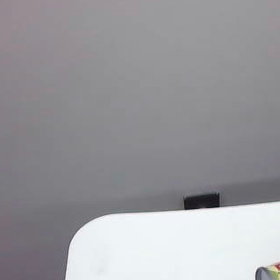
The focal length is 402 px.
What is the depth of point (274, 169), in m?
0.930
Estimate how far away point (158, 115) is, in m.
0.811
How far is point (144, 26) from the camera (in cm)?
70.3
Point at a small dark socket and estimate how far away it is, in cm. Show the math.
Location: (202, 201)
Endpoints: (183, 202), (219, 200)
Apparent span = sqrt((219 - 183)^2 + (202 - 200)^2) = 36 px
True span: about 8.7 cm
Distance from the camera = focal length * true span / apparent span = 402 * 8.7 / 36 = 97.1 cm
